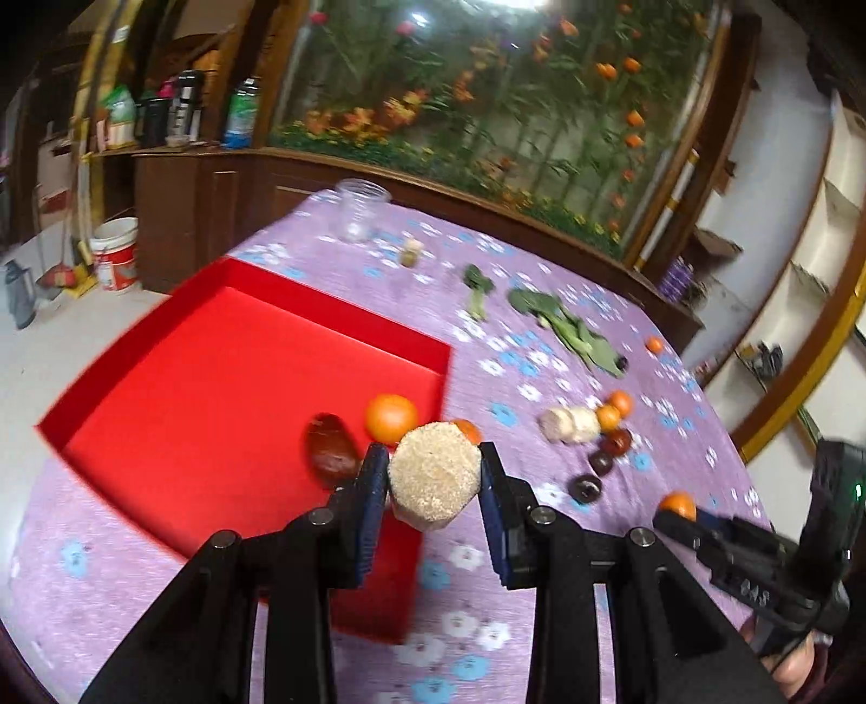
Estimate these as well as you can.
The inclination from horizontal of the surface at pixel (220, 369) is 4°.
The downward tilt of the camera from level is 36°.
